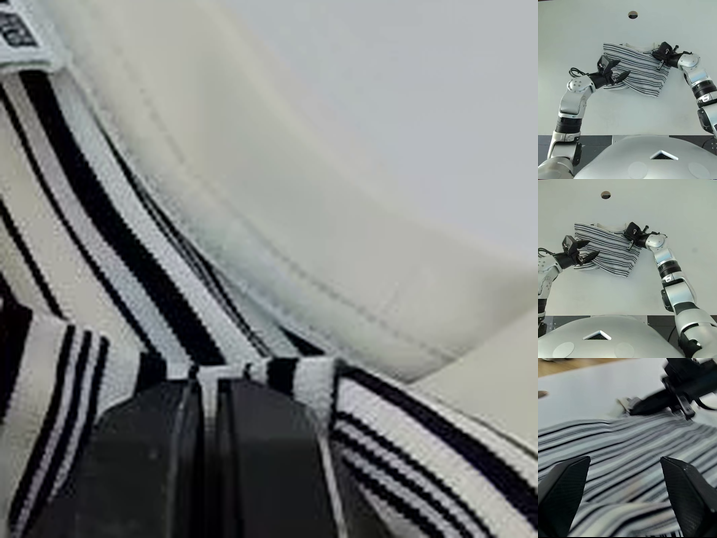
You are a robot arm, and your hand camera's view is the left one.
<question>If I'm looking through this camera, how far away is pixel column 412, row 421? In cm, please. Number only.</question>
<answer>9.5</answer>
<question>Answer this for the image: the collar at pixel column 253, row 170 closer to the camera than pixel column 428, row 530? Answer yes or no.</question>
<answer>No.</answer>
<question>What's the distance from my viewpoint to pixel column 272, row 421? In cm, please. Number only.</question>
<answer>8.5</answer>
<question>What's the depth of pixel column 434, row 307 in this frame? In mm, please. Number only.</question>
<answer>117</answer>
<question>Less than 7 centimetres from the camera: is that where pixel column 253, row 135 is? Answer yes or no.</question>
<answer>No.</answer>
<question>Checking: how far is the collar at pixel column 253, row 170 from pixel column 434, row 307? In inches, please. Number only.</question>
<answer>1.3</answer>
